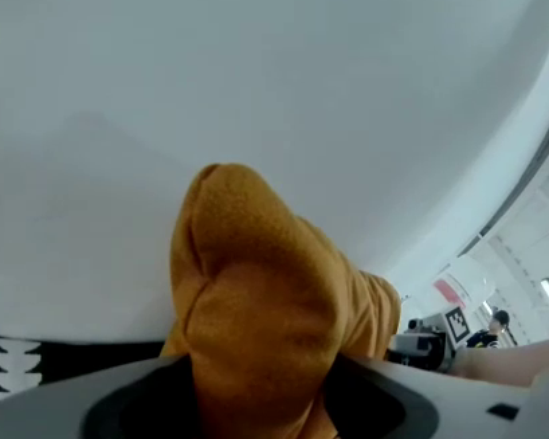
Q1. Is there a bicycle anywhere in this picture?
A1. No, there is no bicycle in view.

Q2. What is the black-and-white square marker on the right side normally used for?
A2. It is normally used to help cameras track position and orientation.

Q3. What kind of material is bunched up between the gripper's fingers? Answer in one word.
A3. Fabric

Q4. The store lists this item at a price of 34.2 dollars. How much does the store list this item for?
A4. 34.2 dollars

Q5. Judging from the image, how far is the surface at (x=447, y=230) from the spot near (x=255, y=305) in centimeters?
A5. 77.2 centimetres

